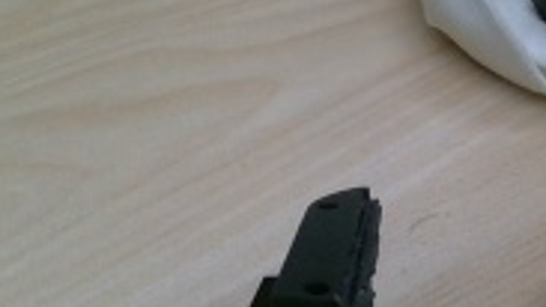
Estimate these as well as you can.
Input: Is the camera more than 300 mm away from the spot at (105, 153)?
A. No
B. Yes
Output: A
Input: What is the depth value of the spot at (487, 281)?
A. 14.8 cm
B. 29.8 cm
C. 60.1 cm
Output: A
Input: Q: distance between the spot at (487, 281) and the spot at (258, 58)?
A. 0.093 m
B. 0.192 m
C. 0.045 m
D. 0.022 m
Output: A
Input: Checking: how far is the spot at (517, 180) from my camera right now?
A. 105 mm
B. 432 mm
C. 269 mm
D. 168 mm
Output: D
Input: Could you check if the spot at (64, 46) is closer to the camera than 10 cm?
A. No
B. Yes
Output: A
